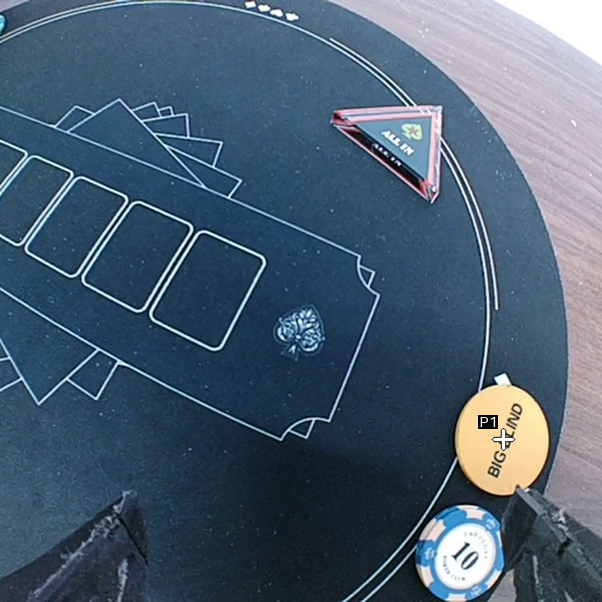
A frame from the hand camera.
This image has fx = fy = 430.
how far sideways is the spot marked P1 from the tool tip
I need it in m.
Right 0.076m
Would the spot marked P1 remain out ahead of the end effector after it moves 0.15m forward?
No
